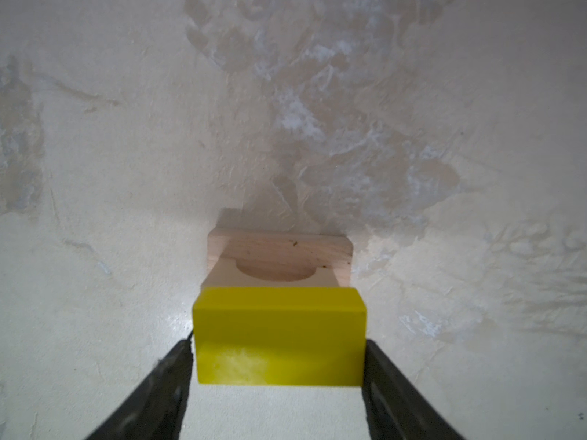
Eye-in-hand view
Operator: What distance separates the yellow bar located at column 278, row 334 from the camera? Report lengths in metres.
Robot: 0.087 m
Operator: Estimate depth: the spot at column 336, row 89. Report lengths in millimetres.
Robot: 126 mm
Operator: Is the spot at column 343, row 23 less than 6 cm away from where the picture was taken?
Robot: nope
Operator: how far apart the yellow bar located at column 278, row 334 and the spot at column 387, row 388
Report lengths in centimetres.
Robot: 3.6 cm
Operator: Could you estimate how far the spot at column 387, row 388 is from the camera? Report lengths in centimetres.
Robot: 7.6 cm
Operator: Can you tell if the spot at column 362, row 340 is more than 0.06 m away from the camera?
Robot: yep
